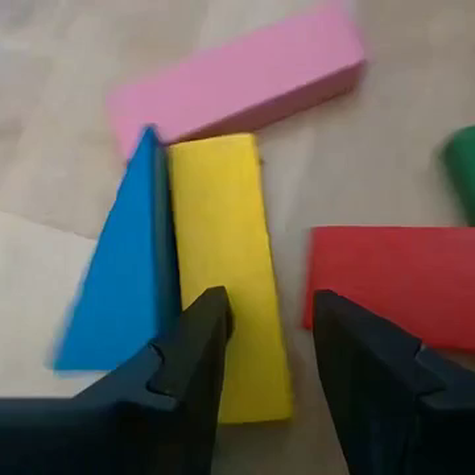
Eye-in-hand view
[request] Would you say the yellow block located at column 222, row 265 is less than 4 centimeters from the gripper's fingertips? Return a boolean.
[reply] true
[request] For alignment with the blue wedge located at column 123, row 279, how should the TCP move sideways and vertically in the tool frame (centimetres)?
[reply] 3.3 centimeters left, 1.4 centimeters up
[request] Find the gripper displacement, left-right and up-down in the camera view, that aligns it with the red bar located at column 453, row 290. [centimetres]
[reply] 4.3 centimeters right, 1.1 centimeters up
